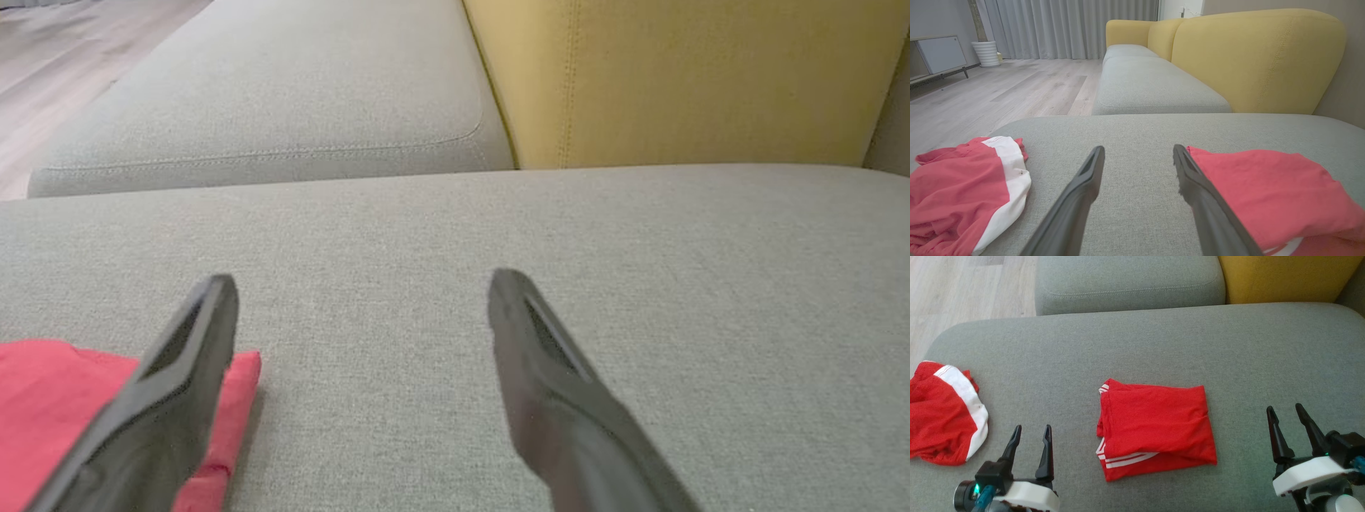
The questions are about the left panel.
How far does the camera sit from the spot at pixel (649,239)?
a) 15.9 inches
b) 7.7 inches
a
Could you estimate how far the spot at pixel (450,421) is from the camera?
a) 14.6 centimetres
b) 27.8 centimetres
b
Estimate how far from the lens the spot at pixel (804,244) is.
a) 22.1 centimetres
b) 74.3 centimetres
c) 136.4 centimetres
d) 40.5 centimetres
d
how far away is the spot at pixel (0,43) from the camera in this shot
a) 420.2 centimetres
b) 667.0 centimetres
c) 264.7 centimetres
c
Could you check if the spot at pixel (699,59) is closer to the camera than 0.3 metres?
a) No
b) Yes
a
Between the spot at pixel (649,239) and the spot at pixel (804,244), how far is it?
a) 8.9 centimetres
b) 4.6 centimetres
a
